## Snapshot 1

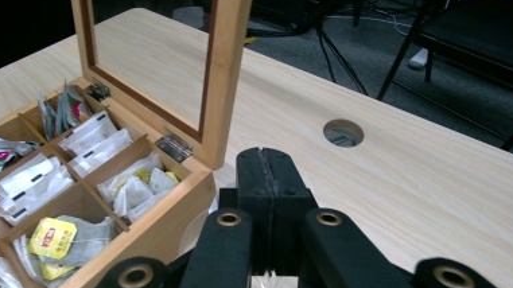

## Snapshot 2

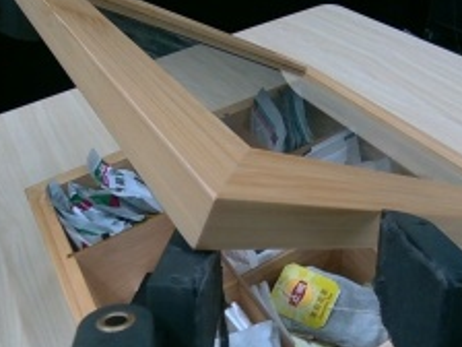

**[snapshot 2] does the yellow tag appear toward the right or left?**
right

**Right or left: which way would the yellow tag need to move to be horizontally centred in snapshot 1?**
right

